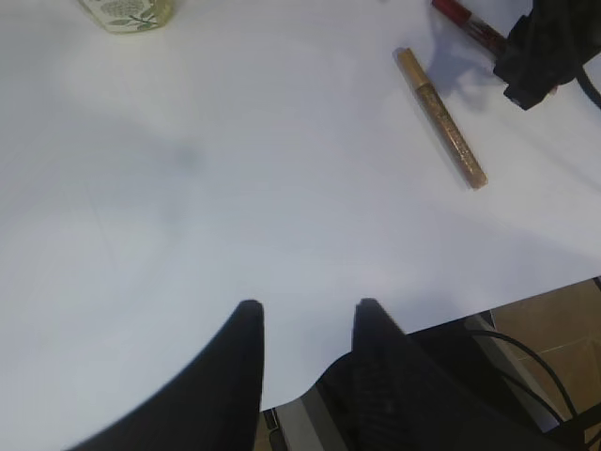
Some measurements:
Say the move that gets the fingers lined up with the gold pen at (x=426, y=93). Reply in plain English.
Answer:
About 9.8 centimetres to the right and 2.7 centimetres up.
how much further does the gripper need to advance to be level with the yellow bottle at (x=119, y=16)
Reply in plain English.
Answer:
25.3 centimetres from the fingertips.
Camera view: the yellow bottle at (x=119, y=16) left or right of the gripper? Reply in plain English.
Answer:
Left for the yellow bottle at (x=119, y=16).
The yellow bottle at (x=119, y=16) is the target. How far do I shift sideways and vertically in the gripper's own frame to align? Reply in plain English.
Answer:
In the tool frame, pointing the fingers straight at the yellow bottle at (x=119, y=16) calls for a shift of 13.2 centimetres to the left and 8.3 centimetres up.
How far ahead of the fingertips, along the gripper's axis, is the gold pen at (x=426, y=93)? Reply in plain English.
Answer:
Approx. 28.5 centimetres.
